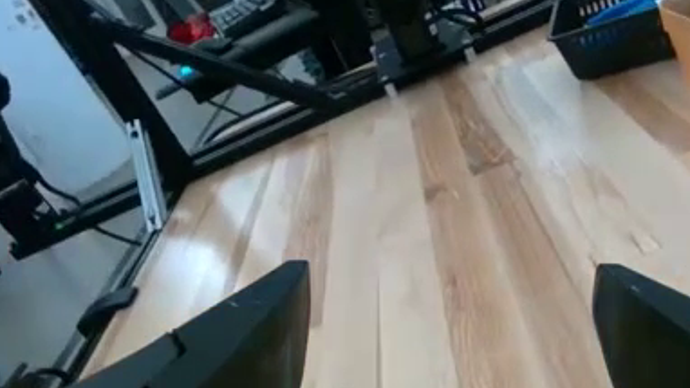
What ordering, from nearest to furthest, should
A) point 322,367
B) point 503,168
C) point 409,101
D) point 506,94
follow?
point 322,367, point 503,168, point 506,94, point 409,101

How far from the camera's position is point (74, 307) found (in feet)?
1.981

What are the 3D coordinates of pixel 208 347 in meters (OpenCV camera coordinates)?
(-0.017, 0.019, 0.074)

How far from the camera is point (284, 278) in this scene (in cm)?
9.8

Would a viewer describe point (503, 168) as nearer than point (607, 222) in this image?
No

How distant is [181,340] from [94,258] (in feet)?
2.188

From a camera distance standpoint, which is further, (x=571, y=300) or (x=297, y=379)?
(x=571, y=300)

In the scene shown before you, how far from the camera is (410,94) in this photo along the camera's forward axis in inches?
26.37

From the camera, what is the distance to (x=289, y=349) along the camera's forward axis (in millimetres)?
93

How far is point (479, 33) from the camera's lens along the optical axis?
2.303ft

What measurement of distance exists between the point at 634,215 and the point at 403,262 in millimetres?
156

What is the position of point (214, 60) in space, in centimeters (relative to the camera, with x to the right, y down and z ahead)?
(-16.1, -16.6, 74.1)

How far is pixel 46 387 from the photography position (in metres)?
0.502

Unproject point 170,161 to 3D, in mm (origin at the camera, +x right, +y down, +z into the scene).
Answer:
(-225, -43, 788)

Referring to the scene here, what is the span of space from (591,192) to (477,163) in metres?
0.115

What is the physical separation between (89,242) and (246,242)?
0.293m

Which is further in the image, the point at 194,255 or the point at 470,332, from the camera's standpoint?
the point at 194,255

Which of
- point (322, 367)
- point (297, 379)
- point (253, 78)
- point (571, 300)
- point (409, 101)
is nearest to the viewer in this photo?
point (297, 379)

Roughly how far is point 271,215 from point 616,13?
1.257ft

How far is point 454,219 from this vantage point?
0.424 meters

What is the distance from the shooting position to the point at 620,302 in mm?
89

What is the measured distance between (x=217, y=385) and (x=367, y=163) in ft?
1.669

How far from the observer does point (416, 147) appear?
0.554 m
